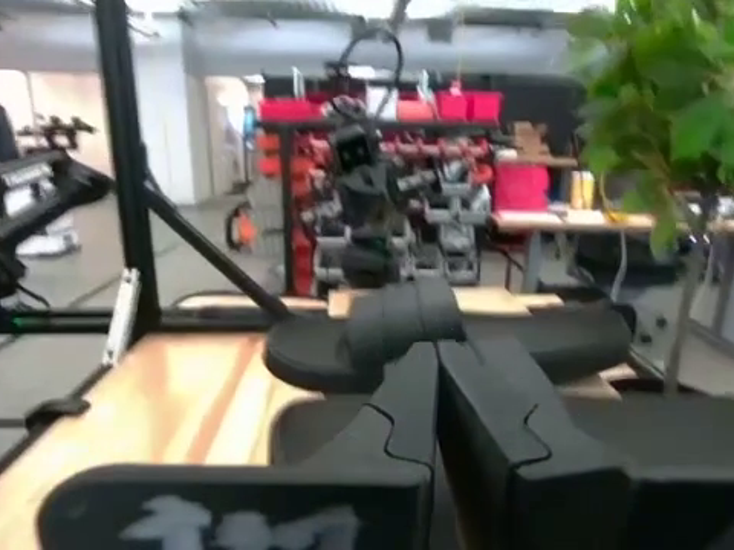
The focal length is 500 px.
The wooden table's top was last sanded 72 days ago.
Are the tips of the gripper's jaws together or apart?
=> Together
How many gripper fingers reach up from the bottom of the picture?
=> Two
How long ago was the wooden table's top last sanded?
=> 72 days ago
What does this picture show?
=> A black gripper reaches over a wooden table with black slide sandals on it, in a workshop with a leafy plant, robot arms and shelves of bins behind.
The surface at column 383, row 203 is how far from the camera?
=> Roughly 0.57 m
